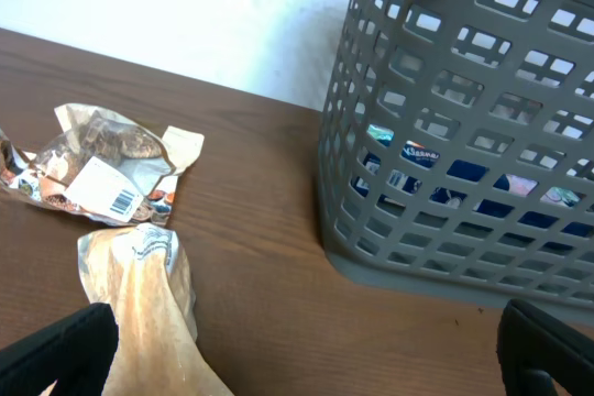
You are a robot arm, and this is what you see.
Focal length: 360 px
Comparing the barcode label at (100, 190) with the pale tan packet at (134, 265), the fingertips are nearer to the pale tan packet.
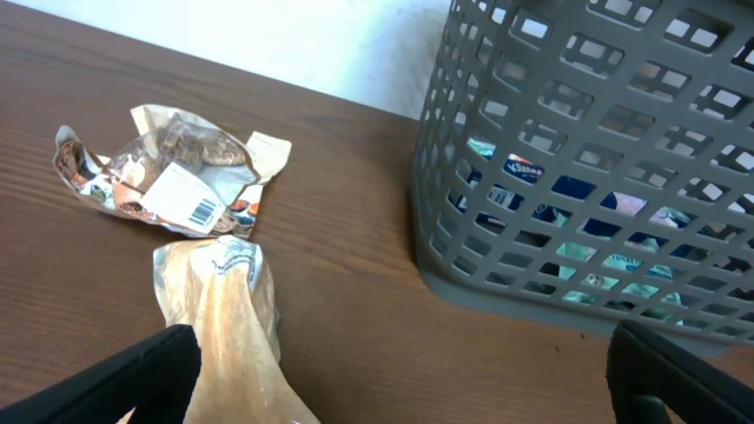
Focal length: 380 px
Comparing the pale tan packet at (213, 277) with the barcode label at (184, 201), the fingertips are nearer to the pale tan packet.
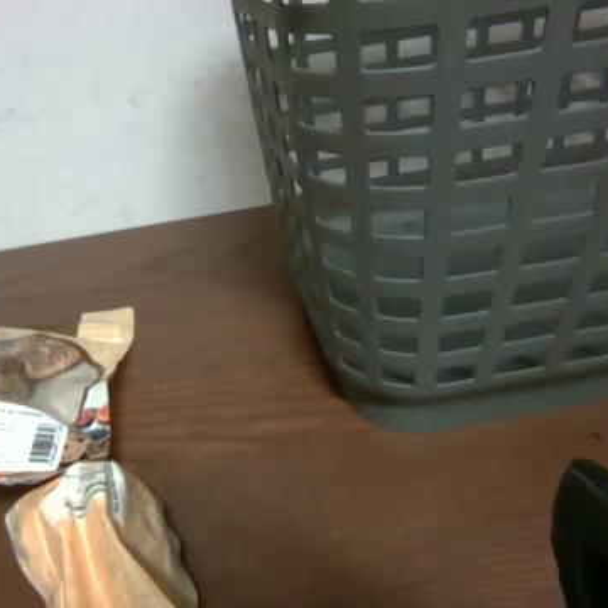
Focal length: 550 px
Comparing the pale tan packet at (95, 542) with the barcode label at (21, 438), the fingertips are nearer to the pale tan packet.
